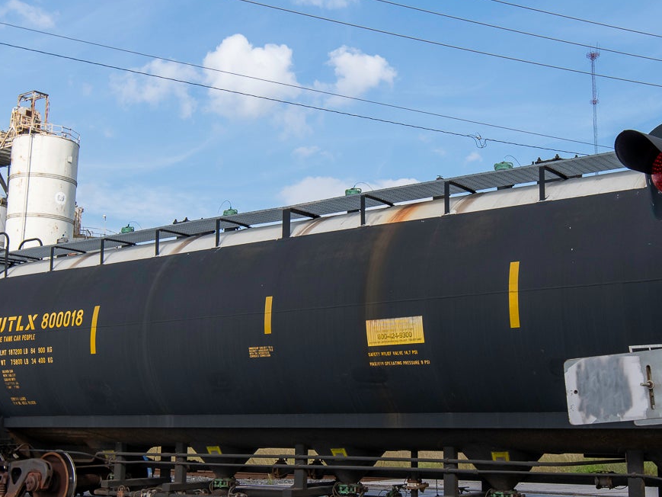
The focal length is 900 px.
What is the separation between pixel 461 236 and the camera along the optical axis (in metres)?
9.24

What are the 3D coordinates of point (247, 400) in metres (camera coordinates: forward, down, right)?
(10.85, 1.83, -0.98)

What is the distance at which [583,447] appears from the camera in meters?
8.65

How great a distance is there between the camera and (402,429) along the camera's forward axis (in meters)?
9.64

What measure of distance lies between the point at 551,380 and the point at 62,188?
49938 mm

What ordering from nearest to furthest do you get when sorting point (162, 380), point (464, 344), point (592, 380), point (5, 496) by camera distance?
point (592, 380), point (464, 344), point (162, 380), point (5, 496)

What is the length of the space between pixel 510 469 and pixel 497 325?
5.61 feet

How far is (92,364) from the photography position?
12340 millimetres

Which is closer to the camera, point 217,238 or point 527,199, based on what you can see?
point 527,199

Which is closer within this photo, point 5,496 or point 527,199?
point 527,199

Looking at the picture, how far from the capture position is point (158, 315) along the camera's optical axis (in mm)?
11661

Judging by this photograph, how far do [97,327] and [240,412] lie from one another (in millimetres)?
2579

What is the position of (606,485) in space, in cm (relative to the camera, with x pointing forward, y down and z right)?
(882, 240, 279)

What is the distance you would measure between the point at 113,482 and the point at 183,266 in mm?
3812

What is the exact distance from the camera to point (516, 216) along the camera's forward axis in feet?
29.6

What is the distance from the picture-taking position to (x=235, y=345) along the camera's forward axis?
1079cm

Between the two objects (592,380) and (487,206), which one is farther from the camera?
(487,206)

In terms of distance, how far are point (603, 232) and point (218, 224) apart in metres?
5.88

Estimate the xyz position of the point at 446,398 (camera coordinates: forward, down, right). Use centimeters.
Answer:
(912, 154, 120)

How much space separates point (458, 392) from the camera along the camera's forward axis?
29.5 ft

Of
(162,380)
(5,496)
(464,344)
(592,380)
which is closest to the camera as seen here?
(592,380)

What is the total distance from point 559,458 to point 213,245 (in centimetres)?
801

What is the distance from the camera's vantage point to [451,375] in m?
8.97
